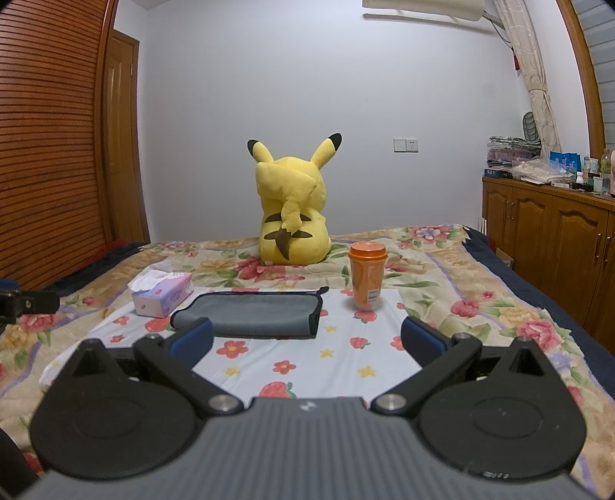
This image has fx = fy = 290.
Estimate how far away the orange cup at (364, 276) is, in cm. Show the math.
Physical size ~ 6.5 cm
Opposite edges: (351, 276), (383, 276)
Size in pixels = 383 - 351 = 32 px
Distance from the camera = focal length * physical size / size in pixels = 290 * 6.5 / 32 = 58.9 cm
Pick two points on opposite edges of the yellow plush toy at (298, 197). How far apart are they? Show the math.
Physical size ~ 35.4 cm
Opposite edges: (296, 158), (304, 264)
Size in pixels = sqrt((304 - 296)**2 + (264 - 158)**2) = 106 px
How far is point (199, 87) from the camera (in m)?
1.701
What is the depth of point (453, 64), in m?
1.499
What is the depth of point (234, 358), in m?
0.448
